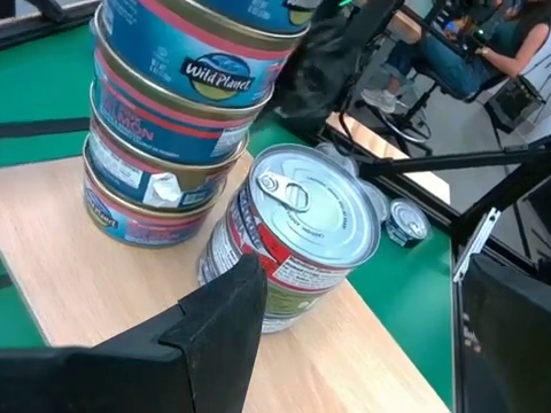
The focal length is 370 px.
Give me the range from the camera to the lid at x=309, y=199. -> 20.5 cm
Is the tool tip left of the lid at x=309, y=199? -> nope
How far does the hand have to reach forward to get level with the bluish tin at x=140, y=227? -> 11.0 cm
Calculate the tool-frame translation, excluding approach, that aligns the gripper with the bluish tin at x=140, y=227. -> 12.5 cm left, 3.1 cm down
